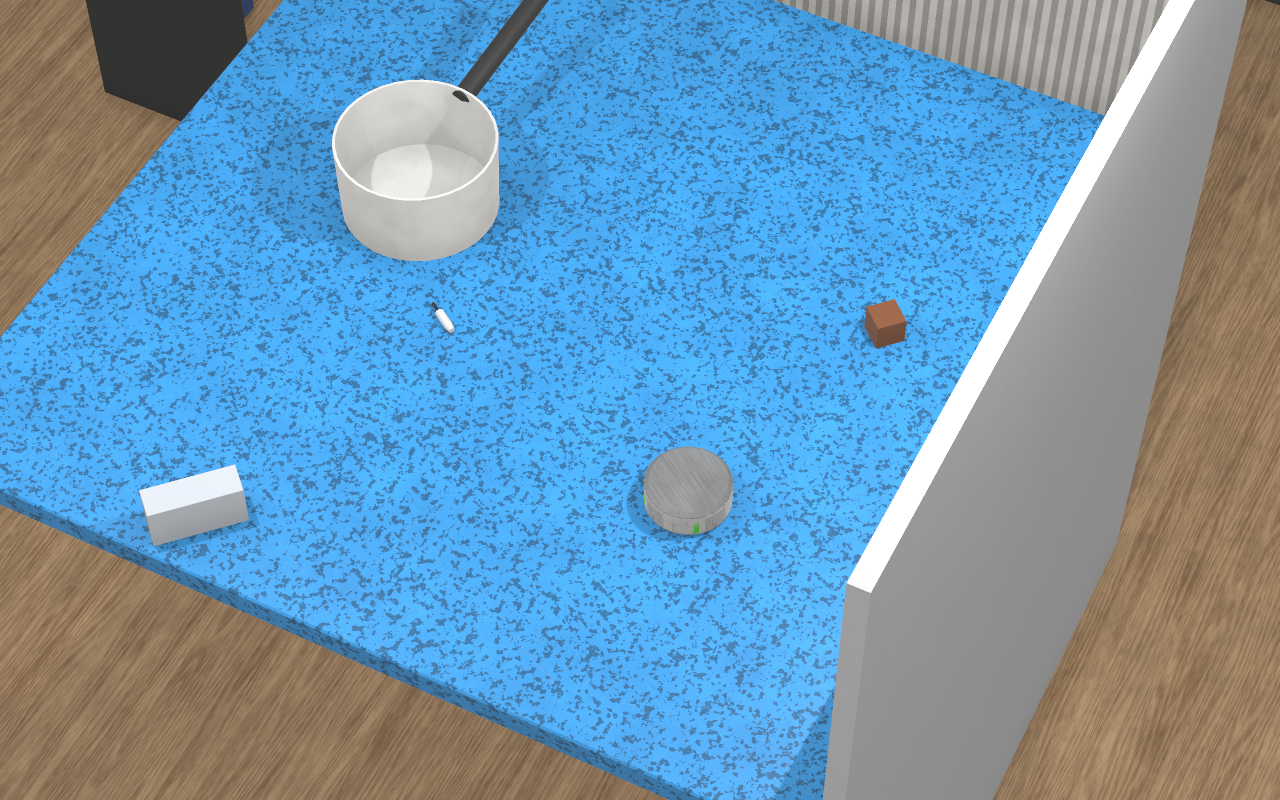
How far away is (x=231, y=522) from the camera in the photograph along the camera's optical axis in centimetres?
263.1

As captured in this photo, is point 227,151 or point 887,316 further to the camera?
point 227,151

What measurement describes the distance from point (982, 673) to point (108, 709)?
1.155 m

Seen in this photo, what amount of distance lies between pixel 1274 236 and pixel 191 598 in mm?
1579

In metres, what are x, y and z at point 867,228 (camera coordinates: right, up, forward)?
(0.237, 0.178, 2.871)

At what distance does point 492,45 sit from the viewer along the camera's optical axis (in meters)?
2.886

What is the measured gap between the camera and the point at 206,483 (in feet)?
8.543

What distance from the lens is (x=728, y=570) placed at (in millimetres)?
2604

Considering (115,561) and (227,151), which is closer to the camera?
(227,151)

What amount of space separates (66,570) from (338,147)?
92.3 centimetres

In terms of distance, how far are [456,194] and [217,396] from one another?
313mm

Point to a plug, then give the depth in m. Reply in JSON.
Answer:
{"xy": [443, 318], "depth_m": 2.782}

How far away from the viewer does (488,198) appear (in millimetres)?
2831

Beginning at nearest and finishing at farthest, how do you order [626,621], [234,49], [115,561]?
[626,621], [115,561], [234,49]

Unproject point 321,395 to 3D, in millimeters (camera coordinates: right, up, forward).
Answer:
(-315, 4, 2732)

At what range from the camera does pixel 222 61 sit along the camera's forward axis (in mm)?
3997

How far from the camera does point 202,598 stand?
3.484m

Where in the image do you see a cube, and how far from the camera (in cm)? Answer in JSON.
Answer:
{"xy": [885, 323], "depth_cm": 275.2}

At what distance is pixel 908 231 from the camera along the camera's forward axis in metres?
2.869
